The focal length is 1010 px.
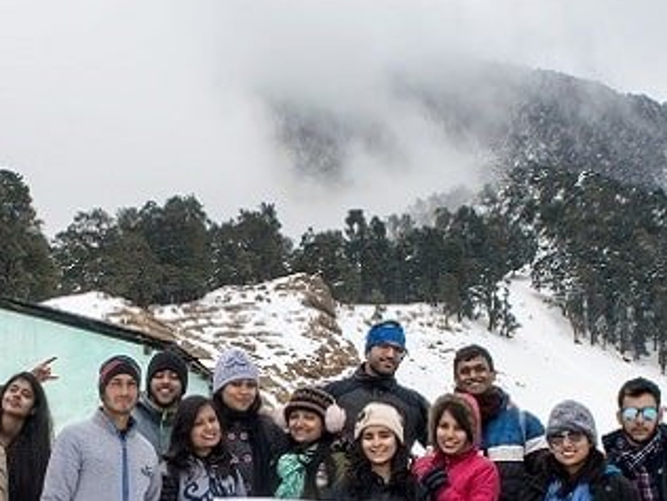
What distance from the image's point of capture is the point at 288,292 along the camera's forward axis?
153ft

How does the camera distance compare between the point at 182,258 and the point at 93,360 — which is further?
the point at 182,258

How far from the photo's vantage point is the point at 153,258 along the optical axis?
6079cm

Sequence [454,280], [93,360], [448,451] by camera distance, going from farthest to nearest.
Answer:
[454,280] > [93,360] > [448,451]

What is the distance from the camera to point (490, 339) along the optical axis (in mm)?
77050

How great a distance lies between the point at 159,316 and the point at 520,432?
1623 inches

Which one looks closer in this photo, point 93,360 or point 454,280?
point 93,360

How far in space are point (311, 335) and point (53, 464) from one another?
35.1 m

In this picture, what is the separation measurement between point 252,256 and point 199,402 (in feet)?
216

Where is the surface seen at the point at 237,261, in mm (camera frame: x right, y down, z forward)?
(-6781, 734, 71070)

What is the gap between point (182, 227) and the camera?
216 ft

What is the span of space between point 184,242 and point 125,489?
2387 inches

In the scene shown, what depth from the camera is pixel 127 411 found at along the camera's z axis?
5.24 m

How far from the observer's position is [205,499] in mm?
5664

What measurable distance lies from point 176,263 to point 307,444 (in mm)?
59370

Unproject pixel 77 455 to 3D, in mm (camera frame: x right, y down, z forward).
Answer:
(-1322, 1051, 5049)

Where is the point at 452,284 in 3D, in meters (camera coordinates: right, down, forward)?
(9.06, 2.72, 80.53)

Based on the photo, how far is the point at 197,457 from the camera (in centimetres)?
568

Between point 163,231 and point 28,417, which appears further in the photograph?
point 163,231

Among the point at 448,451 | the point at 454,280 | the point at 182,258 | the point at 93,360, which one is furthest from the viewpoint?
the point at 454,280

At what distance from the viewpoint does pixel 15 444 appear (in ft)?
18.9

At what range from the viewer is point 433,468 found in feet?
18.6

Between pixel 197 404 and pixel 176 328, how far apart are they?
3287 cm
